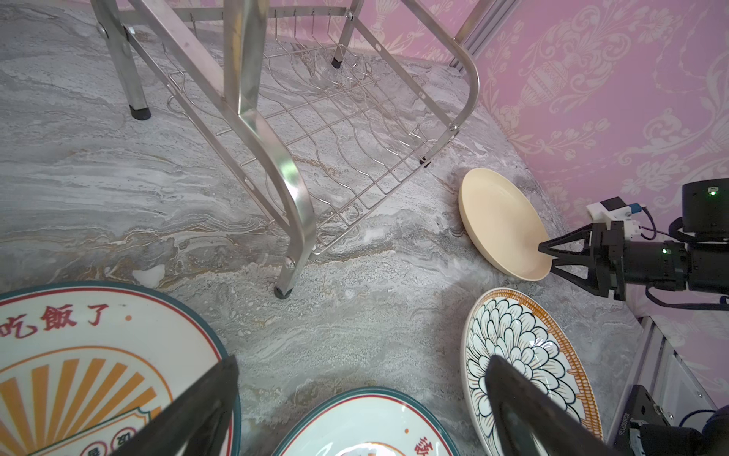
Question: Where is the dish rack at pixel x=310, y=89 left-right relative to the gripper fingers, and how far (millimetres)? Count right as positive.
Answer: -76

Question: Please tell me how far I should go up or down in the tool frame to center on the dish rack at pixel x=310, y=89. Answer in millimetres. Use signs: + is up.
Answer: 84

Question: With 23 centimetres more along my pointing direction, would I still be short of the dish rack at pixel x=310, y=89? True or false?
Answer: True

